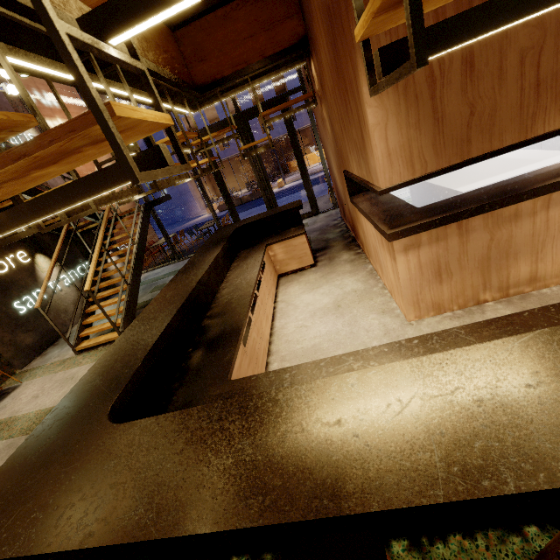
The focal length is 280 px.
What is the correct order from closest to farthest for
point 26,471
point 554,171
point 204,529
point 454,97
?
point 204,529 < point 26,471 < point 454,97 < point 554,171

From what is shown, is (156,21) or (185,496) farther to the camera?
(185,496)

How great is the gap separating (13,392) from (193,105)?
6.63 meters

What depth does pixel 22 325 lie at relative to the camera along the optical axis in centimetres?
666

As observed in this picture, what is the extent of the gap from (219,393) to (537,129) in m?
3.56

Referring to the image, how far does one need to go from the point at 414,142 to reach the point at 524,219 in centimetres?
141

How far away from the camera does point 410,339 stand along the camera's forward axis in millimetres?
2059

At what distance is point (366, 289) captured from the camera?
4371 mm

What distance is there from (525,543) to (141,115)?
280cm

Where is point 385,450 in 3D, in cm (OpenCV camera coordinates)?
(40, 65, 107)

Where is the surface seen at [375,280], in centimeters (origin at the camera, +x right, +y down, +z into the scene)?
(154, 1, 450)

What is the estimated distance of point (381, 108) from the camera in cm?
246

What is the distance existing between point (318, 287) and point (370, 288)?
3.07ft

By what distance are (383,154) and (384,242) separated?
3.60 feet

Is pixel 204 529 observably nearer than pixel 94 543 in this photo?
Yes

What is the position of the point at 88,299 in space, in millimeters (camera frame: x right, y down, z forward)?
(-4500, 463, 6590)

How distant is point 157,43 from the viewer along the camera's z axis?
382cm

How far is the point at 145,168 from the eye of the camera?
1.07m

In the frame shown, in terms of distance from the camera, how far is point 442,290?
10.5ft

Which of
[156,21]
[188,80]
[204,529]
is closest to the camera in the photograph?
[156,21]

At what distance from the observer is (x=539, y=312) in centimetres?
187

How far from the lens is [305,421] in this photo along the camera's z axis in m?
1.29
